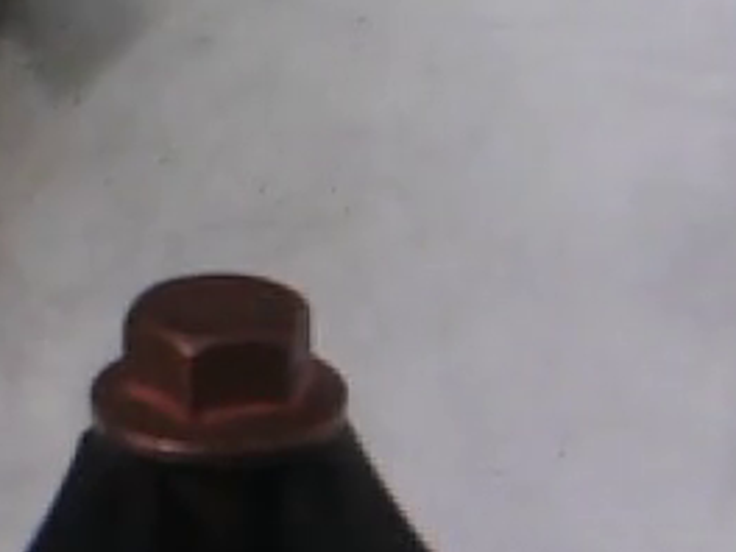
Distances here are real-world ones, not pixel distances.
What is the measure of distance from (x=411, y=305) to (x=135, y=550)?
17.0cm

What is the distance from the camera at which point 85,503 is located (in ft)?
0.331

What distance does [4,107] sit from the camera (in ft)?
0.901

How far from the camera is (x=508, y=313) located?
25.9 cm

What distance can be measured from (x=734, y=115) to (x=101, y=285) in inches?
4.86

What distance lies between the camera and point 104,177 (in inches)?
10.68

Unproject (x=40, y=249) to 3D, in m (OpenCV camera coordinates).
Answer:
(-0.066, -0.005, 0.274)

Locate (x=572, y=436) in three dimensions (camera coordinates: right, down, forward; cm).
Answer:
(3.6, 2.8, 25.7)

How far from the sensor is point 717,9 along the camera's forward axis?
25.1 centimetres

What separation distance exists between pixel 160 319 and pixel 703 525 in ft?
0.573

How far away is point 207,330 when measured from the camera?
9.7 cm

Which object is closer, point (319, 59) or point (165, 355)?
point (165, 355)

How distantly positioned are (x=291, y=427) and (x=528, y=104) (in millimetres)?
168

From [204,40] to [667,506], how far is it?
12.0cm

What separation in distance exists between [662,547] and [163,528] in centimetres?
17.0

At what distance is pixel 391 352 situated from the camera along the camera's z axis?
0.262 meters

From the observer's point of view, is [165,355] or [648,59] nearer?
[165,355]

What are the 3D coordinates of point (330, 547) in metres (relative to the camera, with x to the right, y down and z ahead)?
(-0.003, 0.018, 0.095)

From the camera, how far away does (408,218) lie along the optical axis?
10.30 inches

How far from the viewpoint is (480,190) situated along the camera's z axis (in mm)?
259
